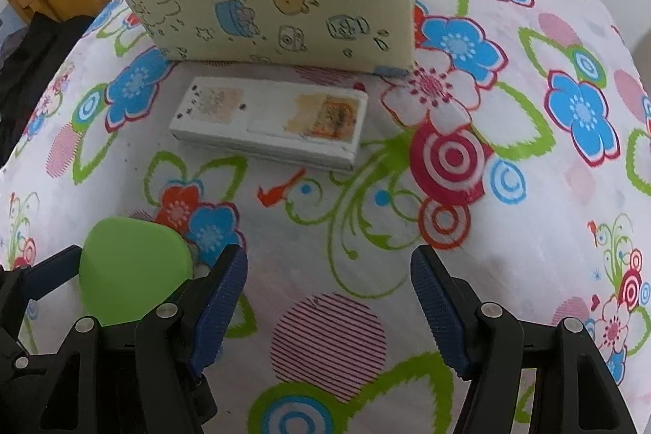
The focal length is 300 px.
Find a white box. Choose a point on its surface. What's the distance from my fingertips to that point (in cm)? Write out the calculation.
Where the fingertips would meet: pixel (330, 255), depth ≈ 12.9 cm
White box: pixel (301, 123), depth ≈ 16.0 cm
Forward = object depth − fingertip depth = 16.0 − 12.9 = 3.1 cm
Right of the fingertips ≈ -1.5 cm
Down from the fingertips ≈ -6.3 cm
Straight-line distance = √(forward² + right² + down²) = √(3.1² + (-1.5)² + (-6.3)²) = 7.2 cm
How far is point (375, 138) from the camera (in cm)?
17.5
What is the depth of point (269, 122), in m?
0.16
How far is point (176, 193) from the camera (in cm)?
17.5
